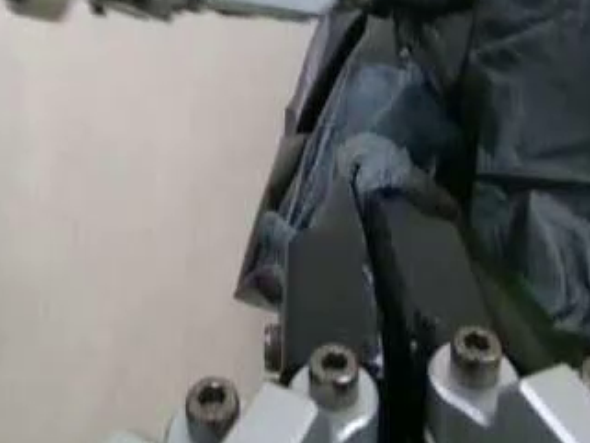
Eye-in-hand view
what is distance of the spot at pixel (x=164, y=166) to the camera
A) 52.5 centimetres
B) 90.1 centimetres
A
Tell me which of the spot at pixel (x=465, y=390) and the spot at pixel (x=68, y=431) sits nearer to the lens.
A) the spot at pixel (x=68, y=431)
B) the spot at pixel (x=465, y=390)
B
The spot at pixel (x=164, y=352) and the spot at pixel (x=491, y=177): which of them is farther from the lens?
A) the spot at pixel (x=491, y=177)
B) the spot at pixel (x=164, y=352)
B
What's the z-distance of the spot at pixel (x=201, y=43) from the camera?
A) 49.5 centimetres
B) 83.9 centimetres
A
